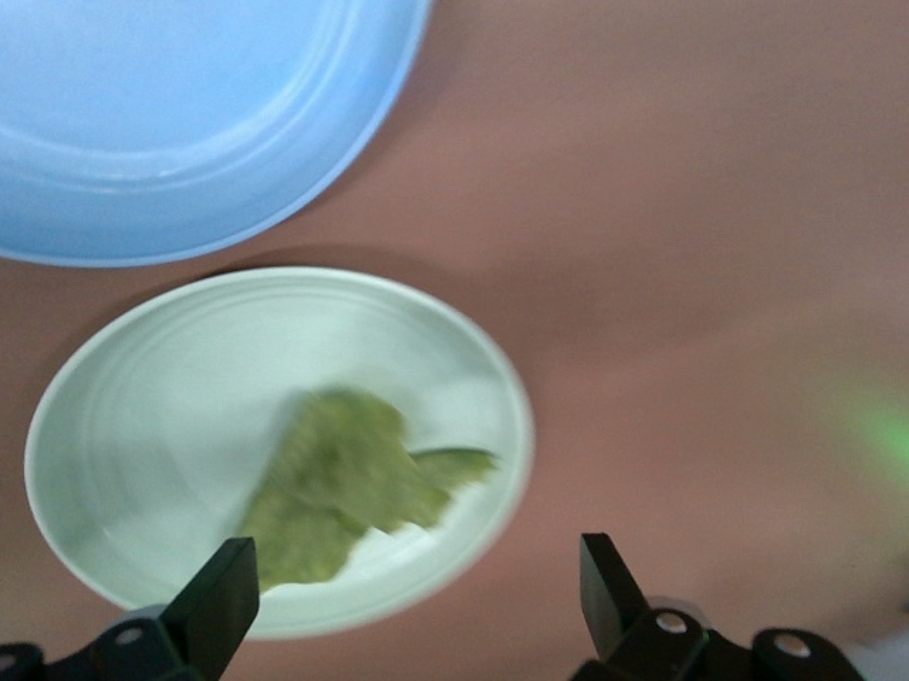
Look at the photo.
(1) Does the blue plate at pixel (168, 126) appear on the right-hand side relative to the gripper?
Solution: no
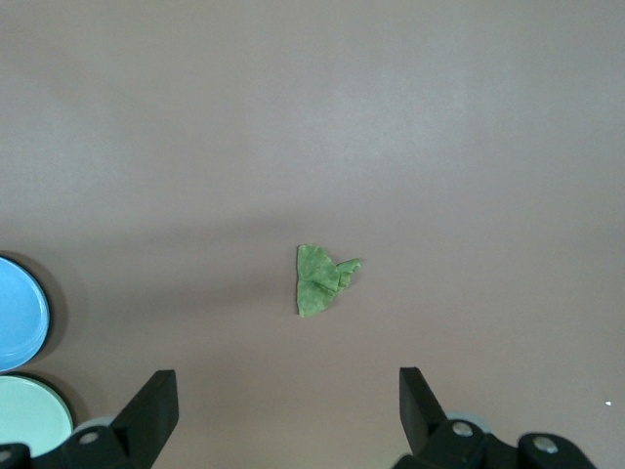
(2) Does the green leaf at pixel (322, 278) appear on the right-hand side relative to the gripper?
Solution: yes
